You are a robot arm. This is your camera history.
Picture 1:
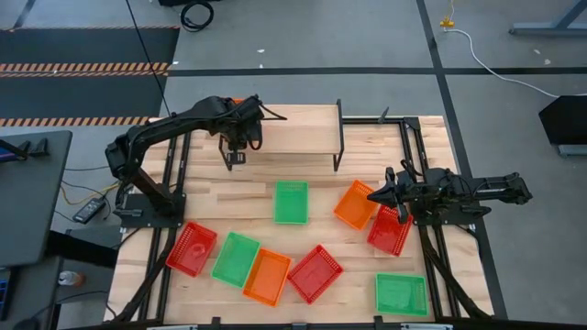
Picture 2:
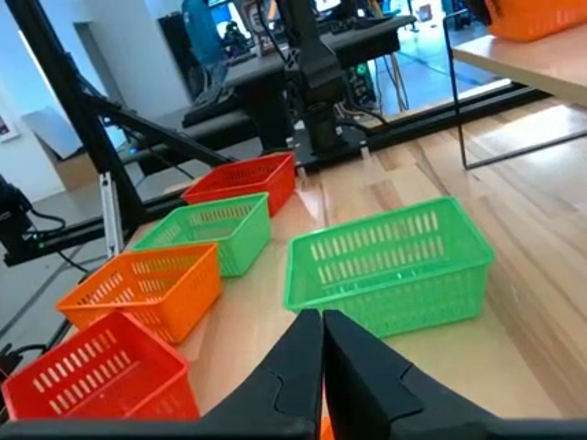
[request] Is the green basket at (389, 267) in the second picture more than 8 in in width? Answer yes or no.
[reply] no
